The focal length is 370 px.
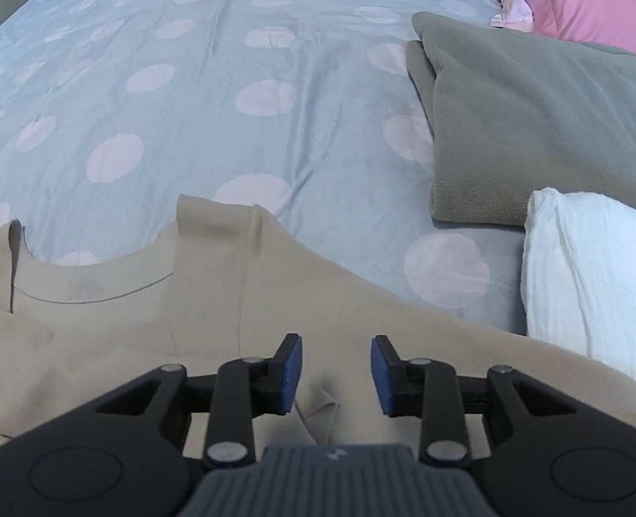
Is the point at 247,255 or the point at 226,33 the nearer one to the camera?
the point at 247,255

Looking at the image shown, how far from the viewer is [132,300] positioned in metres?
0.27

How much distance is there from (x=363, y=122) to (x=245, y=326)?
234 millimetres

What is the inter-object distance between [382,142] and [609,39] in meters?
0.44

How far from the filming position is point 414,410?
90mm

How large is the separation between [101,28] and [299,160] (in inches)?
21.87

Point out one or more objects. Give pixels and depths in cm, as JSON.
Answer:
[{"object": "grey bedspread", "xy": [194, 84], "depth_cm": 40.0}, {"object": "pink pillow", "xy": [594, 3], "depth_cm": 36.2}, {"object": "folded olive-grey garment", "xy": [559, 129], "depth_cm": 27.5}, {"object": "folded white cloth", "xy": [629, 278], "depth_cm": 18.6}]

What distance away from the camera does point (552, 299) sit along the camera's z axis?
0.623 feet

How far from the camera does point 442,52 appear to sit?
1.069ft

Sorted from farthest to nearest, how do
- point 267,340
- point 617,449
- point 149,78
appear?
point 149,78 > point 267,340 > point 617,449

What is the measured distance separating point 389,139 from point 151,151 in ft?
0.79

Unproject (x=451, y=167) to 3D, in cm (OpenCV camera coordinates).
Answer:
(10.5, -7.2, 27.6)

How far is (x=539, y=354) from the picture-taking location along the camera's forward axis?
179 mm

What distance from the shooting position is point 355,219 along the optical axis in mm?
304

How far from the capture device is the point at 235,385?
0.08 metres

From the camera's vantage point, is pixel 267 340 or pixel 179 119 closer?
pixel 267 340

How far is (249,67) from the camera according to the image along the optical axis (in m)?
0.41

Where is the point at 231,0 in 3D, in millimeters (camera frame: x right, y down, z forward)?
(-156, -442, 521)
